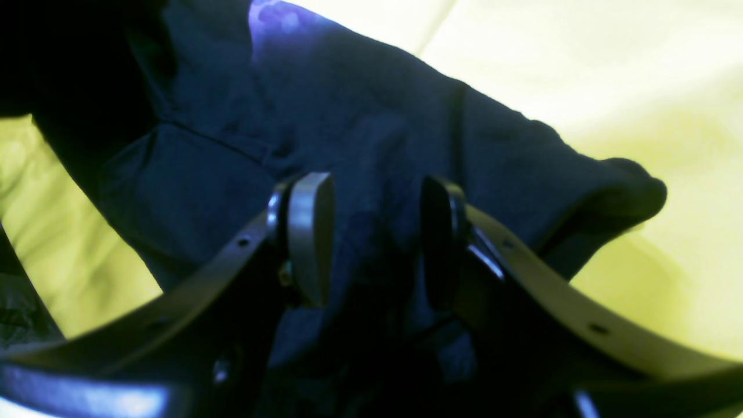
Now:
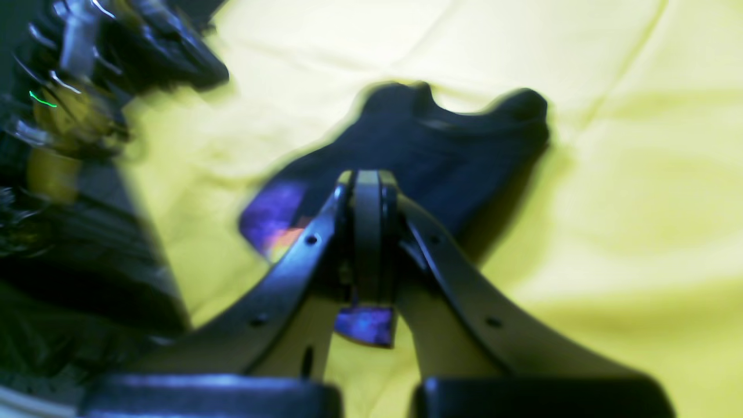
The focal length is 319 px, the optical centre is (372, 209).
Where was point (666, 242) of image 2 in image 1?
[600, 55]
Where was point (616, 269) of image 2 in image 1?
[544, 99]
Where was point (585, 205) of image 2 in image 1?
[509, 25]
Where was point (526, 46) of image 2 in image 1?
out of view
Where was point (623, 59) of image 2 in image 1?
out of view
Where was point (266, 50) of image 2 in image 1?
out of view
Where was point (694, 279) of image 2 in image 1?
[630, 95]
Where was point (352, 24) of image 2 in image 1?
out of view
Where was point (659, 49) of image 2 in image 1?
out of view
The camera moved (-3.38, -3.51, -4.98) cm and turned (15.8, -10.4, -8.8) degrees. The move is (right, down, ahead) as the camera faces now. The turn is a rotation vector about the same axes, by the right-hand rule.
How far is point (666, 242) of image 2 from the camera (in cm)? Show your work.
Same point in image 1: (600, 55)
Lens distortion: small
With the camera's turn undone = (600, 55) rotated by (-15.8, 10.4, 8.8) degrees = (694, 179)
Parallax in y = 179 - 242 = -63 px
Pixels from centre = 179 - 209 = -30 px
Depth = (focal length * move down - pixels from centre * move ahead) / parallax = (319 * (-3.51) - (-30) * (-4.98)) / (-63) = (-1119.69 - 149.4) / (-63) = -1269.09 / (-63) = 20.1 cm
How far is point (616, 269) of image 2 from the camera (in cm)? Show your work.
Same point in image 1: (544, 99)
Lens distortion: small
With the camera's turn undone = (544, 99) rotated by (-15.8, 10.4, 8.8) degrees = (627, 217)
Parallax in y = 217 - 269 = -52 px
Pixels from centre = 217 - 209 = 8 px
Depth = (focal length * move down - pixels from centre * move ahead) / parallax = (319 * (-3.51) - 8 * (-4.98)) / (-52) = (-1119.69 - (-39.84)) / (-52) = -1079.85 / (-52) = 20.8 cm
